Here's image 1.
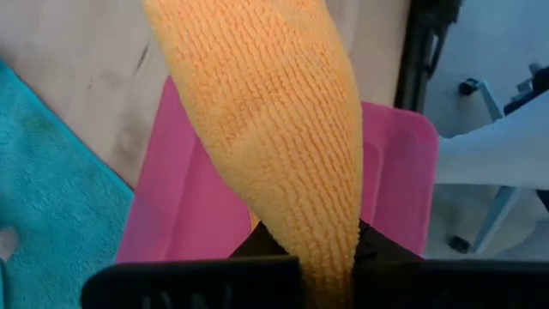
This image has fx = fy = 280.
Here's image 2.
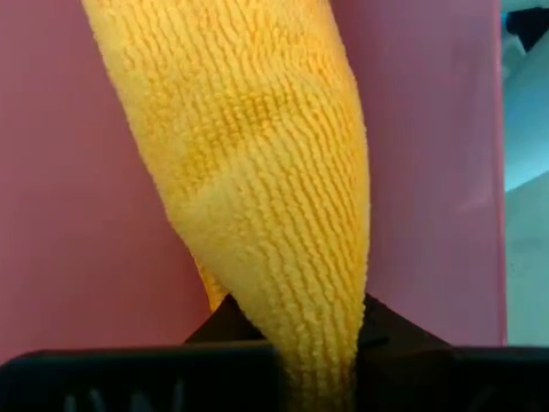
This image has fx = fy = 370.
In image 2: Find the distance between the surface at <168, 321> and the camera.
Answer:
0.117 m.
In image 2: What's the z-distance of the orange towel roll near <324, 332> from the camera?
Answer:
0.065 m.
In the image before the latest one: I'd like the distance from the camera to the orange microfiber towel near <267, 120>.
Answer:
0.070 m.
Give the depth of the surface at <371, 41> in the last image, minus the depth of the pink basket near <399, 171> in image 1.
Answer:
-0.090 m.
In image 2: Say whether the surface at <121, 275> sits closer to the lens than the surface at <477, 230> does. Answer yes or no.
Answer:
Yes.
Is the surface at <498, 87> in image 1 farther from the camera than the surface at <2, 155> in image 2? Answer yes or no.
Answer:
Yes.
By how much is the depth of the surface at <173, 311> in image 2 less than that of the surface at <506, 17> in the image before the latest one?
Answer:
1.191 m.
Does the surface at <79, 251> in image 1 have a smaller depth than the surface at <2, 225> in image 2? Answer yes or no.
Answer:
No.
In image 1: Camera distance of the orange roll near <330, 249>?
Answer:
0.064 m.
